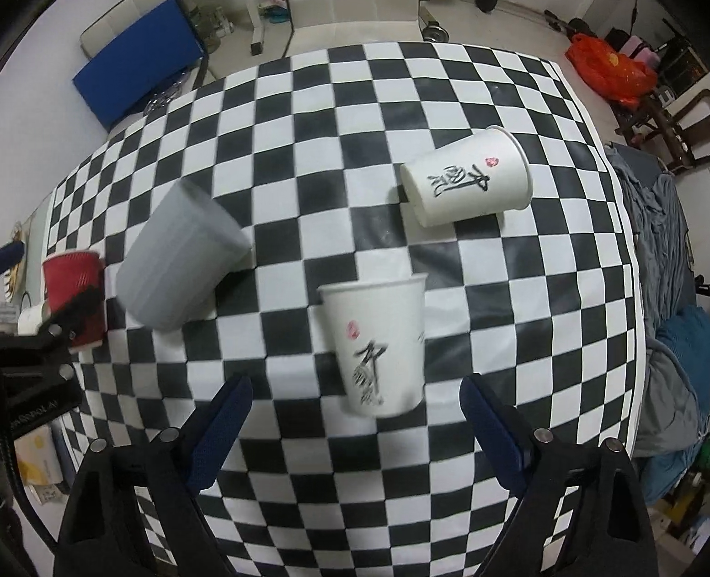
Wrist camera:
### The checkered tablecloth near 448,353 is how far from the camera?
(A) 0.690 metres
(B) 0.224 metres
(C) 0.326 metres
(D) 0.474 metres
B

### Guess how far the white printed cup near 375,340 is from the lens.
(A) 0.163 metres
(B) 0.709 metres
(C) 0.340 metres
A

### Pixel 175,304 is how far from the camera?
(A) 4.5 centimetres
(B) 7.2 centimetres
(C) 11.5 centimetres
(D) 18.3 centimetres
D

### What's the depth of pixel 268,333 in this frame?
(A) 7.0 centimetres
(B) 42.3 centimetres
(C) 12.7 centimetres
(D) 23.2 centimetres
D

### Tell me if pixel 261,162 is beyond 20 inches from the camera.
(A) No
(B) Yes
A

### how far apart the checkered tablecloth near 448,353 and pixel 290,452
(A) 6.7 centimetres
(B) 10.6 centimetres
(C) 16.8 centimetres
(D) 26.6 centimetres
C

